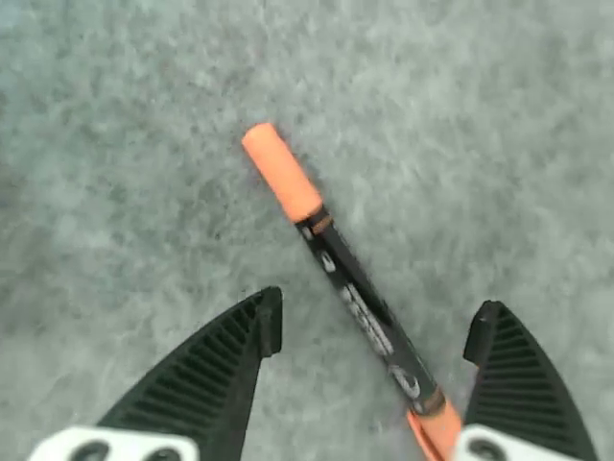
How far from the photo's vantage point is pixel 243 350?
0.101 m

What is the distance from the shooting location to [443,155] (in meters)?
0.126

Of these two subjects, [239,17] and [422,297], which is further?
[422,297]

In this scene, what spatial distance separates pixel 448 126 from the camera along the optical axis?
0.408ft

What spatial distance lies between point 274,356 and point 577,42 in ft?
0.419

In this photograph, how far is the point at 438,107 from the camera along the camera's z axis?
123 mm

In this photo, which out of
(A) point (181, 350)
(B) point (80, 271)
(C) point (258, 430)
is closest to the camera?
(A) point (181, 350)

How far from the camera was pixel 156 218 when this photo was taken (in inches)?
4.64

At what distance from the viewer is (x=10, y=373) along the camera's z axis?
122 mm

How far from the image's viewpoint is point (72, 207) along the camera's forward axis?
0.374ft

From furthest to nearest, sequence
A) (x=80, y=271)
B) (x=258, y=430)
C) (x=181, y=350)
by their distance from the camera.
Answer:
1. (x=258, y=430)
2. (x=80, y=271)
3. (x=181, y=350)

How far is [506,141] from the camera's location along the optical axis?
12.8cm

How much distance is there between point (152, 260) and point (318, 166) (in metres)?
0.053

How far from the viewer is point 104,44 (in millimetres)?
107

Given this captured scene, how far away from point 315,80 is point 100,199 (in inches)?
2.56

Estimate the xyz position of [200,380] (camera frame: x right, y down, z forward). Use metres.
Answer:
(-0.025, 0.031, 0.091)

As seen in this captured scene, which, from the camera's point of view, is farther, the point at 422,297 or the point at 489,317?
the point at 422,297

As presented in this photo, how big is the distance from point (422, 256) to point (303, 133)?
0.052 meters

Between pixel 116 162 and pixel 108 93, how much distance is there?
17 millimetres

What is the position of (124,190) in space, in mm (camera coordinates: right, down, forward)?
(-51, -11, 115)

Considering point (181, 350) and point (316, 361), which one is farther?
point (316, 361)

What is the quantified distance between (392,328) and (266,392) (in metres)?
0.045

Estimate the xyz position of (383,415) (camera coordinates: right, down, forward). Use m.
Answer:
(0.022, 0.061, 0.144)
